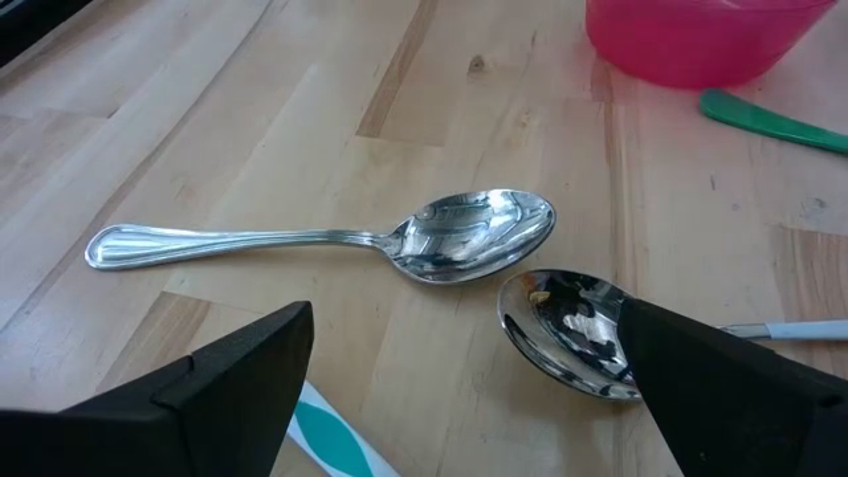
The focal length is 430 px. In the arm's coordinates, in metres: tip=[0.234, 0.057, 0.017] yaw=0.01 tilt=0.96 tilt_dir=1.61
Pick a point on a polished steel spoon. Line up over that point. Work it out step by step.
Polished steel spoon: at (478, 229)
Where the gripper would land: (463, 368)
Gap right in the image ≈ 0.007 m
Gap up in the image ≈ 0.044 m
Image right, in the arm's axes = (cos(yaw), sin(yaw)) = (cos(0.01), sin(0.01)) = (1.000, 0.010)
Image up, in the arm's axes = (-sin(yaw), cos(yaw)) = (-0.010, 1.000)
Move = gap right × image right + gap up × image up = 0.007 × (1.000, 0.010) + 0.044 × (-0.010, 1.000) = (0.007, 0.044) m
Target = tip + move = (0.234, 0.057) + (0.007, 0.044) = (0.241, 0.101) m
Distance to move = √(0.007² + 0.044²) = 0.045 m
Lined up before moving (within 0.02 m)? 0.045 ≥ 0.02, so no
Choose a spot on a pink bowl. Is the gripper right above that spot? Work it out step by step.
Pink bowl: at (687, 44)
Where the gripper would land: (463, 368)
Gap right in the image ≈ 0.109 m
Gap up in the image ≈ 0.140 m
Image right, in the arm's axes = (cos(yaw), sin(yaw)) = (cos(0.01), sin(0.01)) = (1.000, 0.010)
Image up, in the arm's axes = (-sin(yaw), cos(yaw)) = (-0.010, 1.000)
Move = gap right × image right + gap up × image up = 0.109 × (1.000, 0.010) + 0.140 × (-0.010, 1.000) = (0.108, 0.141) m
Target = tip + move = (0.234, 0.057) + (0.108, 0.141) = (0.342, 0.198) m
Distance to move = √(0.108² + 0.141²) = 0.178 m
Lined up (within 0.02 m)? 0.178 ≥ 0.02, so no
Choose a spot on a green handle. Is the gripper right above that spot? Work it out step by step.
Green handle: at (725, 107)
Where the gripper would land: (463, 368)
Gap right in the image ≈ 0.133 m
Gap up in the image ≈ 0.124 m
Image right, in the arm's axes = (cos(yaw), sin(yaw)) = (cos(0.01), sin(0.01)) = (1.000, 0.010)
Image up, in the arm's axes = (-sin(yaw), cos(yaw)) = (-0.010, 1.000)
Move = gap right × image right + gap up × image up = 0.133 × (1.000, 0.010) + 0.124 × (-0.010, 1.000) = (0.132, 0.125) m
Target = tip + move = (0.234, 0.057) + (0.132, 0.125) = (0.366, 0.182) m
Distance to move = √(0.132² + 0.125²) = 0.182 m
Lined up (within 0.02 m)? 0.182 ≥ 0.02, so no
